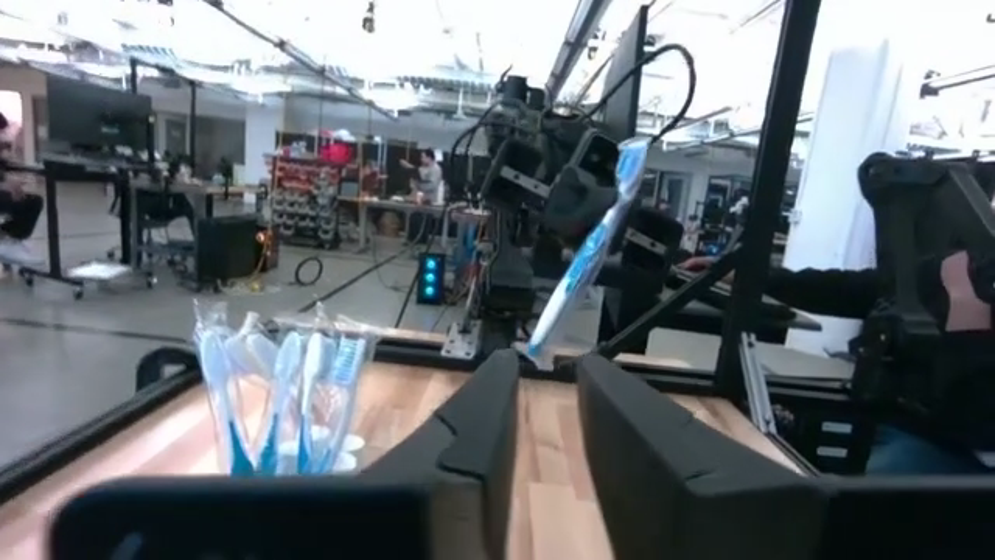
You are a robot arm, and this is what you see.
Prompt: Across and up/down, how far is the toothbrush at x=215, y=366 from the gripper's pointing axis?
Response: To line the gripper up with the toothbrush at x=215, y=366 in its own frame, it should move 182 millimeters left and 92 millimeters down.

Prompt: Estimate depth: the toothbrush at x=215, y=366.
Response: Depth: 299 millimeters.

